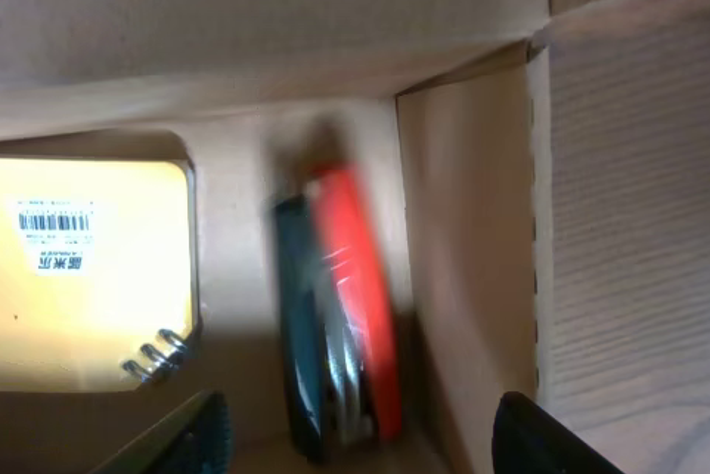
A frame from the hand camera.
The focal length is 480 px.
Operator: Distance the end effector must still advance to come level with the barcode label seen at column 58, row 269? [millimeters] Leave out the unit.
Robot: 63
Operator: How much lateral travel brings the tool tip in line with the barcode label seen at column 58, row 269? [millimeters] Leave out the unit. Count right as positive.
Robot: -95
